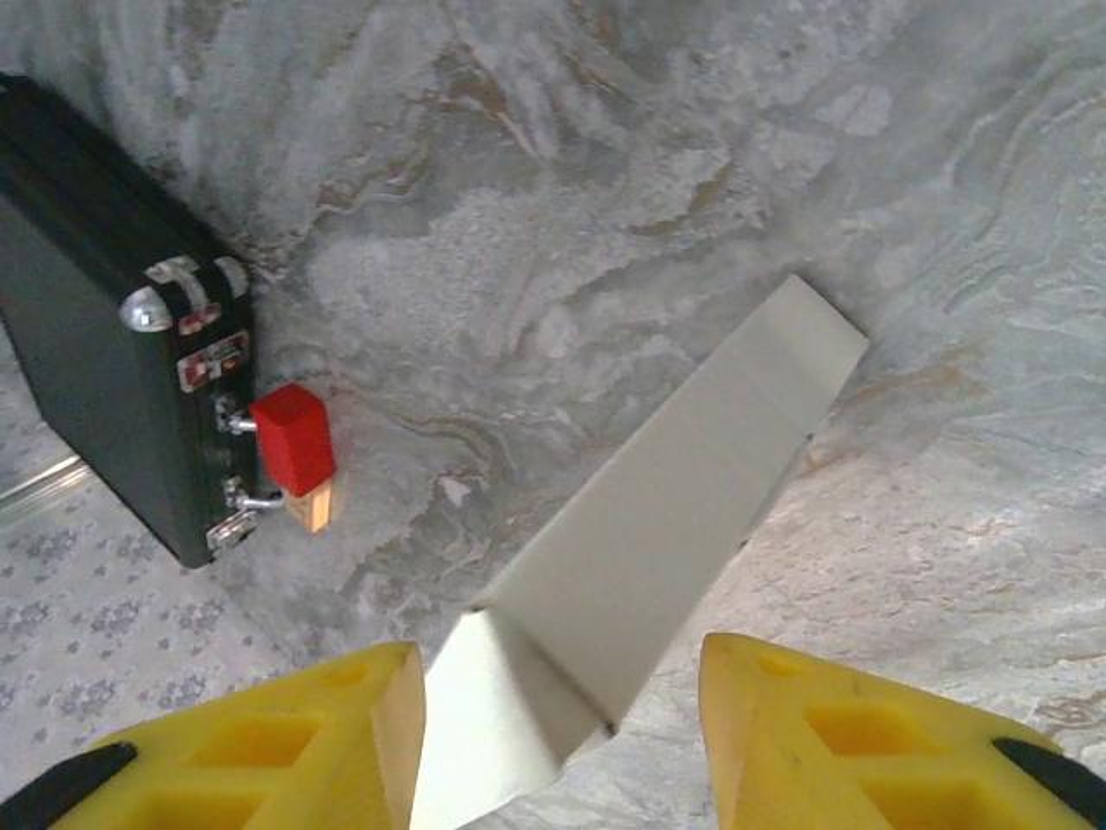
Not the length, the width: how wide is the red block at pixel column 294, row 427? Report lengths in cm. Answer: 3.9 centimeters
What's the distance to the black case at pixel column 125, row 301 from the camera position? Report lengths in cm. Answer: 32.0 centimeters
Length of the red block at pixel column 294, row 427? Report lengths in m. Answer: 0.066 meters
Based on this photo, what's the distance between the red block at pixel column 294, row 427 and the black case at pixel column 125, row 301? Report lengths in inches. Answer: 4.1 inches
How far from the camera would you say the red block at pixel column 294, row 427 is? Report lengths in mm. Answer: 379 millimeters
